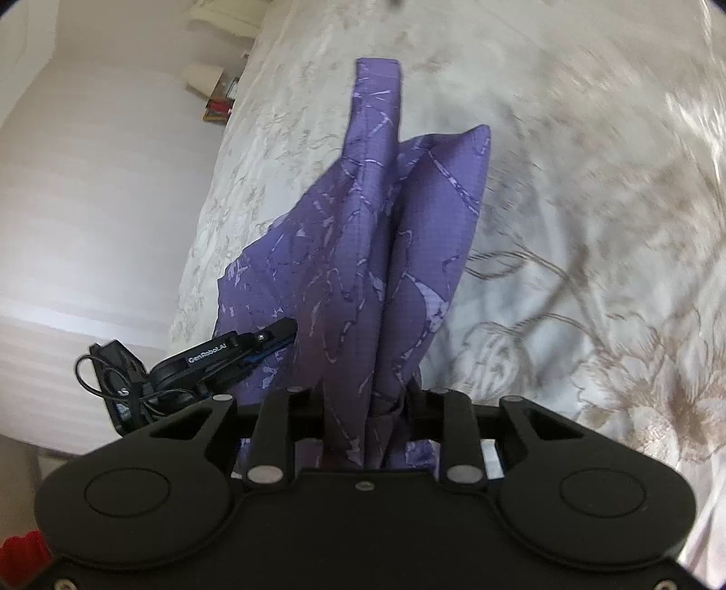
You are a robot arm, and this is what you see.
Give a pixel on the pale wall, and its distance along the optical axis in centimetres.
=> (91,181), 119.7 cm
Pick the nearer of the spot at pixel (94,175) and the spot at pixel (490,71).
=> The spot at pixel (490,71) is closest.
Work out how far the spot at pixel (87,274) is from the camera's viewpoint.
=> It's roughly 122.1 cm from the lens.
